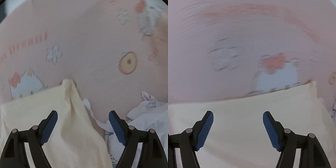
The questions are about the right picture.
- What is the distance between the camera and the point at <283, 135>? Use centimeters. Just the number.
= 7.1
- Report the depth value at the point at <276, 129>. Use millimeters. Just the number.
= 78
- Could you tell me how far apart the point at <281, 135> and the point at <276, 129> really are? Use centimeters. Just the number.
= 0.8
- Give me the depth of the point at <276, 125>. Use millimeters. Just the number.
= 85
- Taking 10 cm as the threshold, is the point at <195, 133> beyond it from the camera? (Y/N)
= N.
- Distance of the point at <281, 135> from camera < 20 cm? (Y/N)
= Y.
